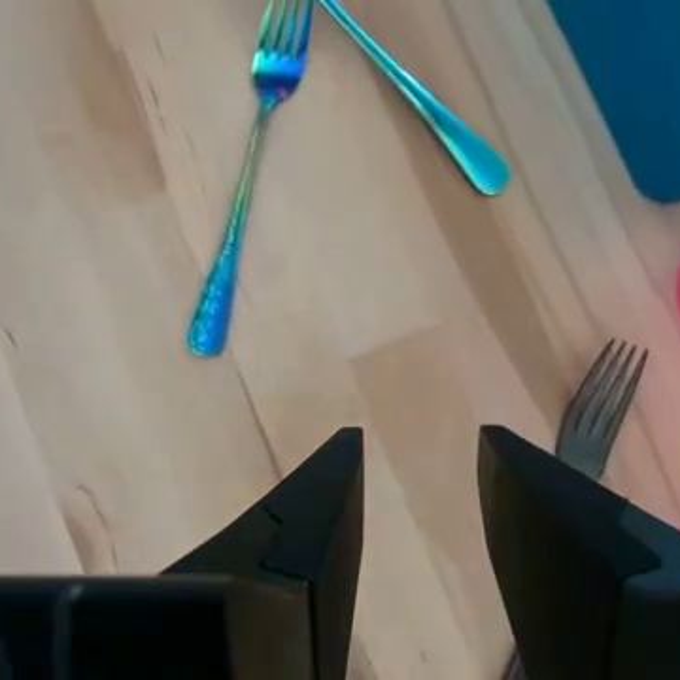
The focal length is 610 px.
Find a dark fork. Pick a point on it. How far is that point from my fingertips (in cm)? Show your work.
Where the fingertips would meet: at (430, 448), depth ≈ 10.9 cm
Dark fork: at (597, 408), depth ≈ 28.6 cm
Ahead = object depth - fingertip depth = 28.6 - 10.9 = 17.7 cm
Right of the fingertips ≈ 9.6 cm
Down from the fingertips ≈ 1.2 cm
Total distance = √(ahead² + right² + down²) = √(17.7² + 9.6² + 1.2²) = 20.2 cm
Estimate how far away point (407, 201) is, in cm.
29.2
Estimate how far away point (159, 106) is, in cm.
28.5
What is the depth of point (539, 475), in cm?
8.3
